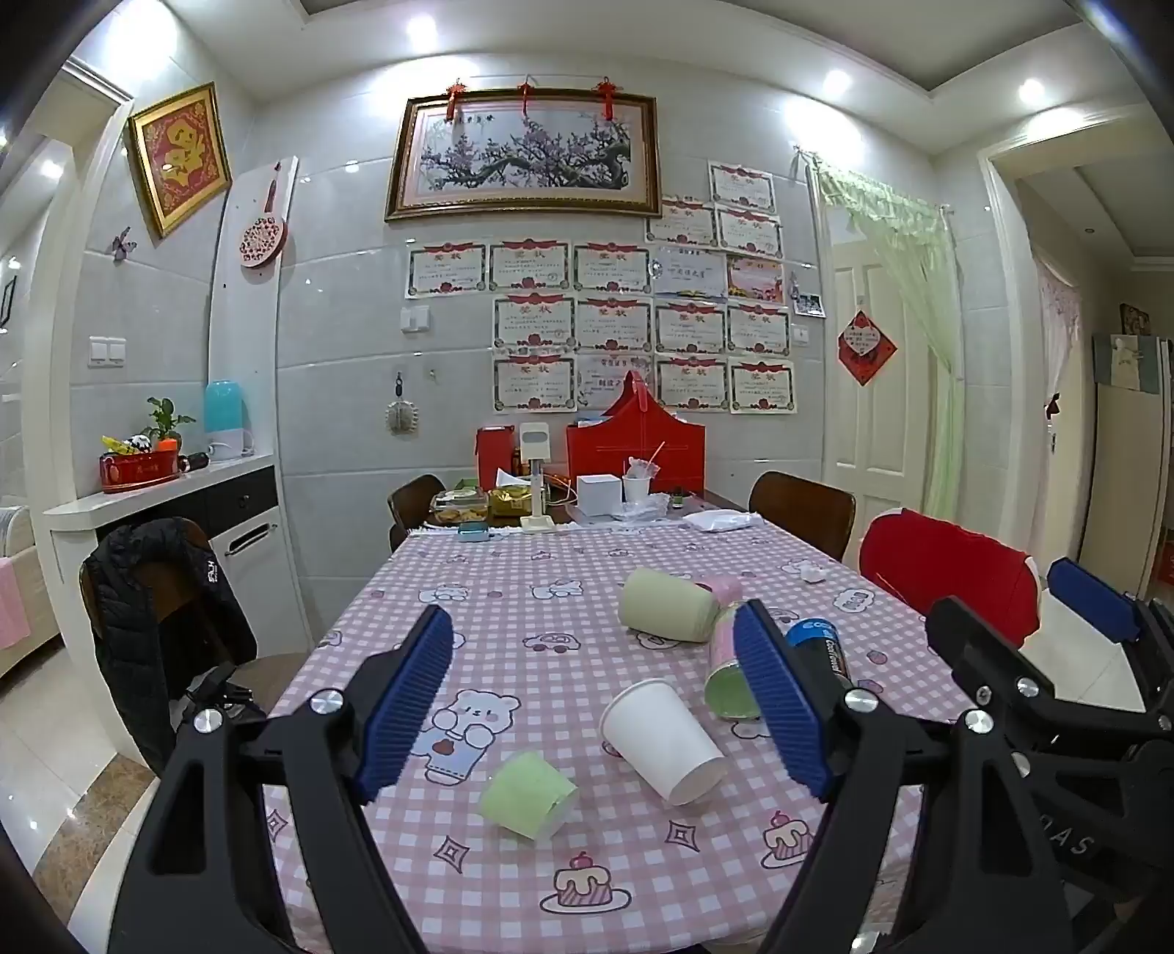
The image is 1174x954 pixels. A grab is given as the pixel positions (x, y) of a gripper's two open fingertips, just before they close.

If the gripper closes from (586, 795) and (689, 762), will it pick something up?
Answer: No

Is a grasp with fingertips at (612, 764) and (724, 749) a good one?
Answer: Yes

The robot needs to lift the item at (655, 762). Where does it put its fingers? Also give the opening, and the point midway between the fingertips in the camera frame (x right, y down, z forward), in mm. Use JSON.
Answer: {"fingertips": [[610, 760], [707, 727]], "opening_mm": 85, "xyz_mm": [54, 191, 302]}

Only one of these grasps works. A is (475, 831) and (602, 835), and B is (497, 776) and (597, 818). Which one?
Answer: B

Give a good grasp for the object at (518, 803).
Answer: [[497, 835], [563, 769]]

